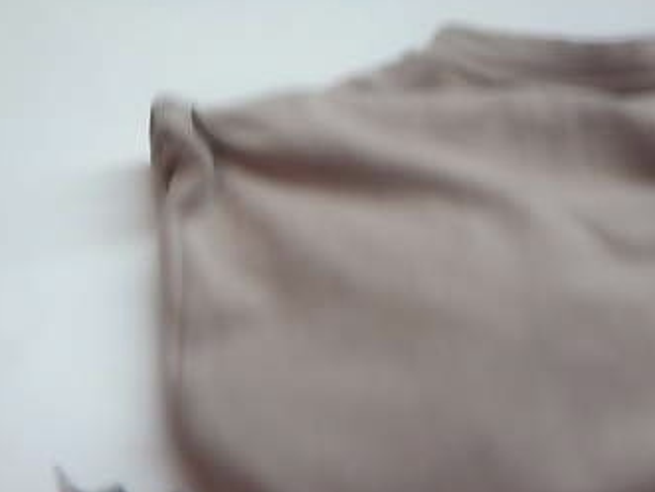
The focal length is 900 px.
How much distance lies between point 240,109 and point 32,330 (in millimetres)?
124

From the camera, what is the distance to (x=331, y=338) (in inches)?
12.92

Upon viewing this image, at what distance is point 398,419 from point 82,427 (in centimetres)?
11.5

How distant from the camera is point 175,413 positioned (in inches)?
12.96

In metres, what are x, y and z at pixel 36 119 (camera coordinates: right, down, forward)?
(-0.135, -0.059, 0.405)

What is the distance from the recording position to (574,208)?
400mm

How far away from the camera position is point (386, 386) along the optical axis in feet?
1.049

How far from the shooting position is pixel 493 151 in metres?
0.406

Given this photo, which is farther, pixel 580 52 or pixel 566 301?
pixel 580 52

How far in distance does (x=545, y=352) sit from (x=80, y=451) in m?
0.173

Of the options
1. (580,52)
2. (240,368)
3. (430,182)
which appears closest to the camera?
(240,368)

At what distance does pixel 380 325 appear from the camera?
0.331 m

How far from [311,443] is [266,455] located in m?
0.016

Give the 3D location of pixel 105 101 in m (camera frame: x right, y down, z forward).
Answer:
(-0.106, -0.069, 0.418)

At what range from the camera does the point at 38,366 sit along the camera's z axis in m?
0.339

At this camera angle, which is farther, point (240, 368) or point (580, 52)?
point (580, 52)

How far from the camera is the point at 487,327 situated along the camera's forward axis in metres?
0.340

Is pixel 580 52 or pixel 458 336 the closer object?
pixel 458 336

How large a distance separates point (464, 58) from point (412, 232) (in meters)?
0.121

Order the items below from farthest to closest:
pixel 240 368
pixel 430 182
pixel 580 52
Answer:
pixel 580 52 > pixel 430 182 > pixel 240 368

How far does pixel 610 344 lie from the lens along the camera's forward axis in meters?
0.357

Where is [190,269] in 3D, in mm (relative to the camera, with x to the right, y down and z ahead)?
(-52, 9, 342)

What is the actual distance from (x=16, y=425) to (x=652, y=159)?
0.301 meters
